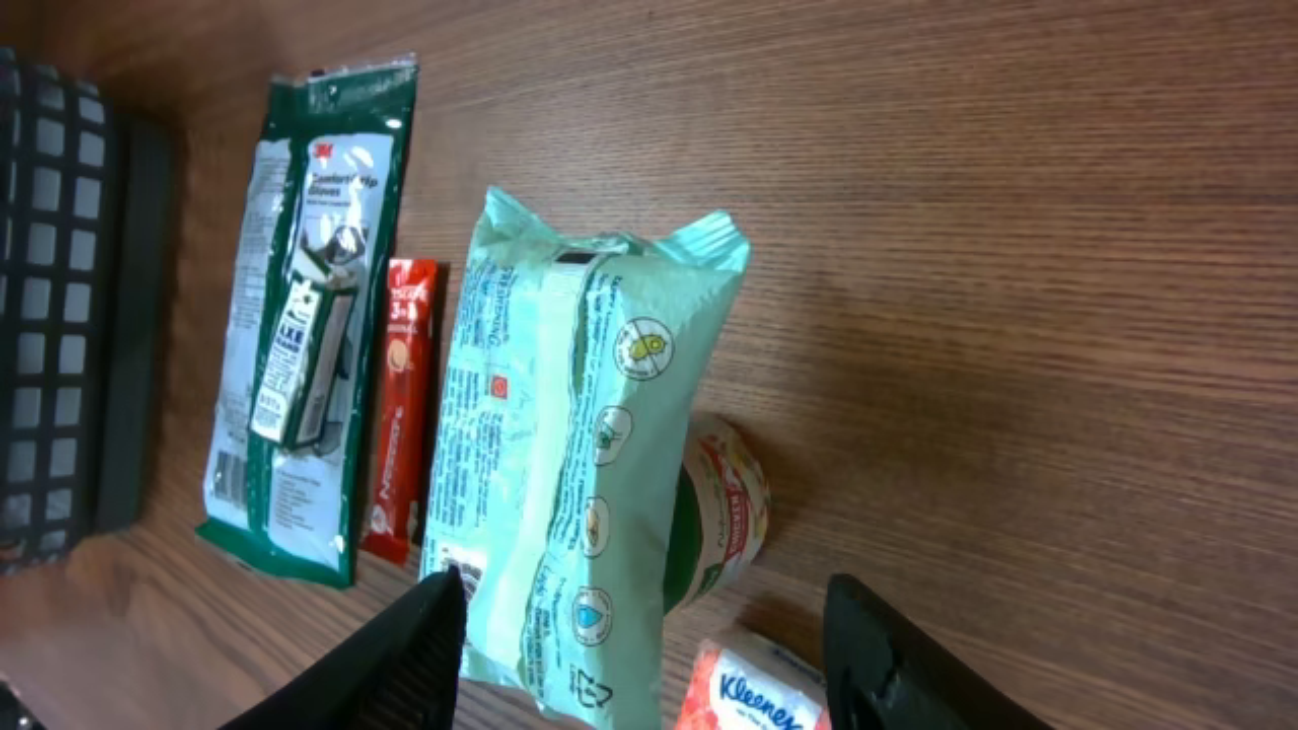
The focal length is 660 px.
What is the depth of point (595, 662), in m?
0.132
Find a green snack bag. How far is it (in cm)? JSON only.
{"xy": [593, 313], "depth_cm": 13.6}
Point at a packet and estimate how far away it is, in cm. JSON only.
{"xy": [412, 274], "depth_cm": 33.3}
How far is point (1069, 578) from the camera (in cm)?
19.0
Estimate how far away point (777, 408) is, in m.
0.238
